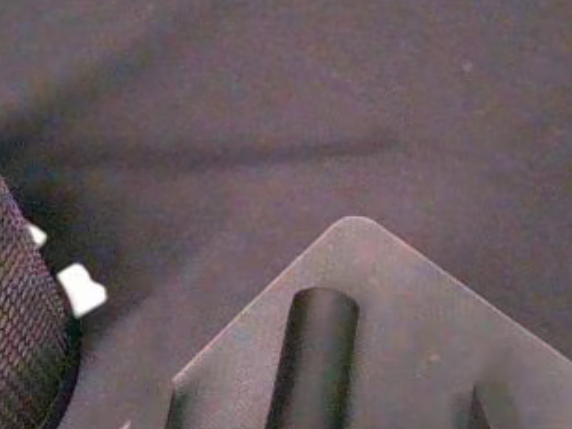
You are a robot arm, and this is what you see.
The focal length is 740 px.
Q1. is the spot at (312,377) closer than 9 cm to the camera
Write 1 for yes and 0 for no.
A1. 0

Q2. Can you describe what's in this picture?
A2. A dark cloth-like surface with a black mesh object and small white pieces at the left, and a dark flat plate with a black rounded bar at the bottom.

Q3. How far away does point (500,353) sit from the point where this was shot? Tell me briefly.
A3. The z-distance from the camera to point (500,353) is 21.0 cm.

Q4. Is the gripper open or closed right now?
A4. Can't tell; its jaws aren't clearly visible.

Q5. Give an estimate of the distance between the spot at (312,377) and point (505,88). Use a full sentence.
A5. The distance separating the spot at (312,377) and point (505,88) is roughly 14.2 cm.

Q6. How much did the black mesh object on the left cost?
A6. Can't tell from the photo.

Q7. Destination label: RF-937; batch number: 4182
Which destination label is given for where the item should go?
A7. RF-937

